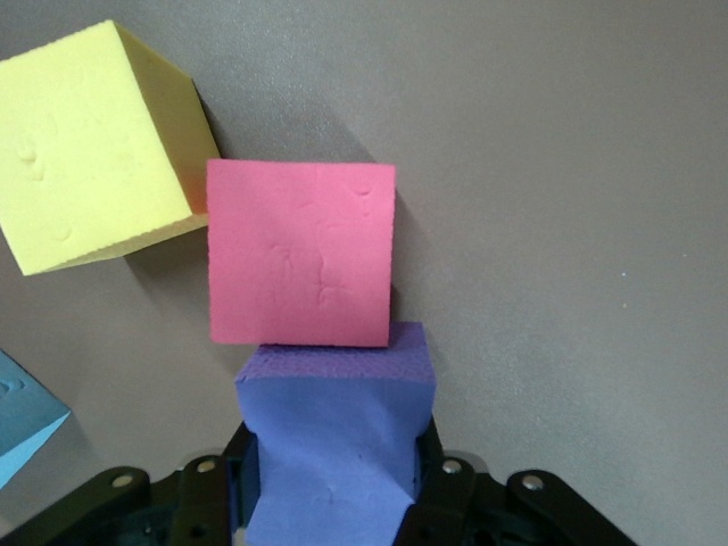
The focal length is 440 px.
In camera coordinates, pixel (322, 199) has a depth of 13.9 cm.
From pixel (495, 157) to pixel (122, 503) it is 18.0 cm.
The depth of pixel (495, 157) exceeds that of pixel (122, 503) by 9.3 cm.
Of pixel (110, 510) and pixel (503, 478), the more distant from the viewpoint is pixel (503, 478).
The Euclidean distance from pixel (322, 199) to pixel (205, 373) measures 11.9 cm.
